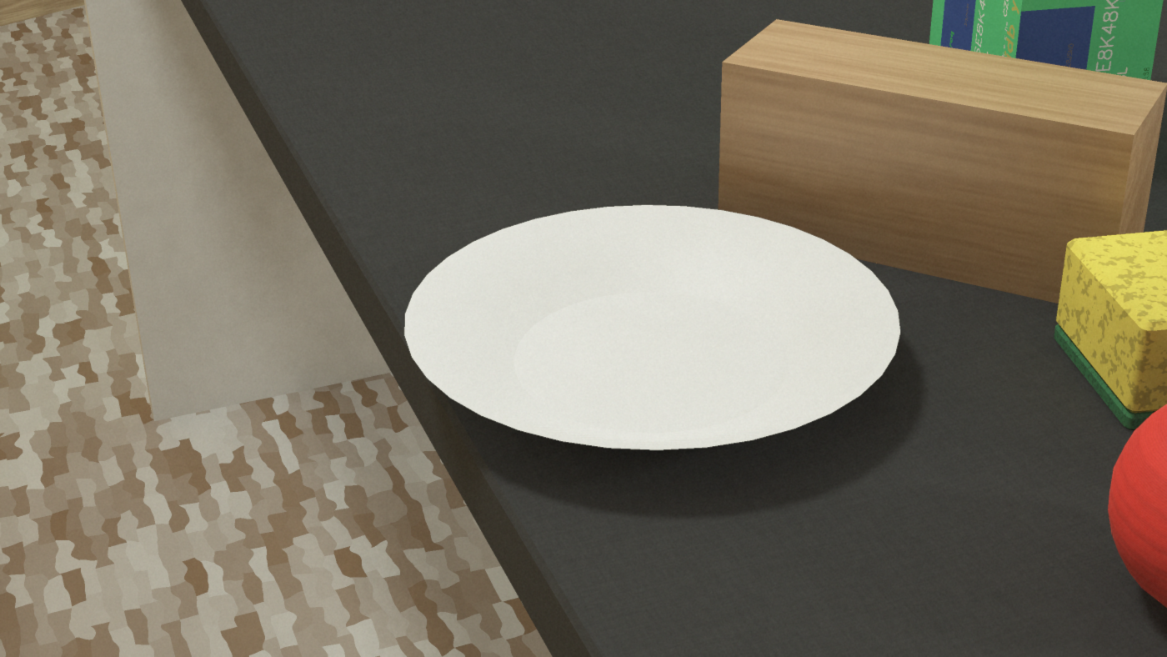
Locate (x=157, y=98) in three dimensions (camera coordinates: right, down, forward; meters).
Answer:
(-0.412, -0.222, 1.677)

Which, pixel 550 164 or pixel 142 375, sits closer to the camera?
pixel 550 164

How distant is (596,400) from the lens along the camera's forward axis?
1.904ft

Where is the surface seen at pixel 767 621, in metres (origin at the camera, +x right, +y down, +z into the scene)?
(0.052, 0.082, 0.486)

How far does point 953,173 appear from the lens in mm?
639

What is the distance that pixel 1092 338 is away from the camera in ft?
1.921

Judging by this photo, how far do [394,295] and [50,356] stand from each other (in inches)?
55.53

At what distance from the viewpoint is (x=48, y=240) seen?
7.261ft

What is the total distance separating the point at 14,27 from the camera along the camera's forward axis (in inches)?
114.32

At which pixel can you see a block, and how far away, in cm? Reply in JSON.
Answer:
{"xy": [934, 152], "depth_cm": 63.8}

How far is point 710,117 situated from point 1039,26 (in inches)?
6.46

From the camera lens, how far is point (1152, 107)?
0.620 m

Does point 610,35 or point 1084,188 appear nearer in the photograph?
point 1084,188

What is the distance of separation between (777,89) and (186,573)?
109.8cm

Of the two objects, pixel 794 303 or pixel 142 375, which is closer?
pixel 794 303

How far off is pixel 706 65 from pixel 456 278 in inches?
10.93

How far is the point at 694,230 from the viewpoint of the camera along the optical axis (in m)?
0.659

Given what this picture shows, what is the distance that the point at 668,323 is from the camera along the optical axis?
2.049 ft
